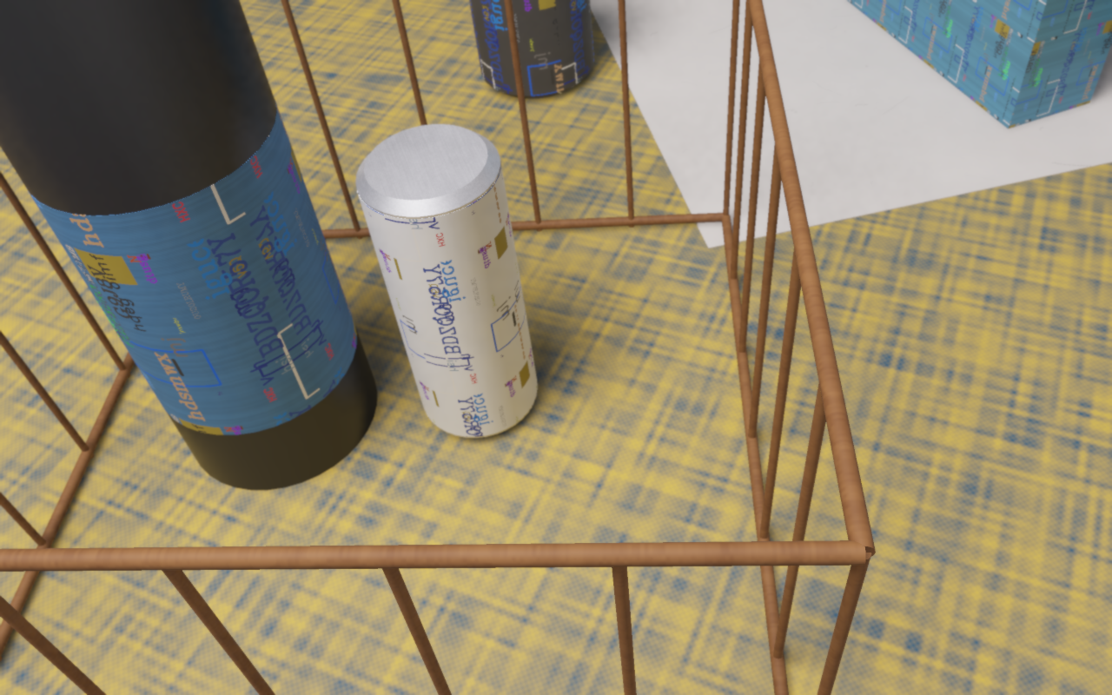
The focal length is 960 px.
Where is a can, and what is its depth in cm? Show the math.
Location: (452, 274)
Endpoints: (391, 300), (516, 261)
Apparent size = sqrt((516 - 391)**2 + (300 - 261)**2) = 131 px
Real size ~ 5.1 cm
Distance = focal length * real size / apparent size = 960 * 5.1 / 131 = 37.4 cm
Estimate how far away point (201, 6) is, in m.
0.28
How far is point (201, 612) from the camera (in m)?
0.23
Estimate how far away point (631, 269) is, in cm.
49.2
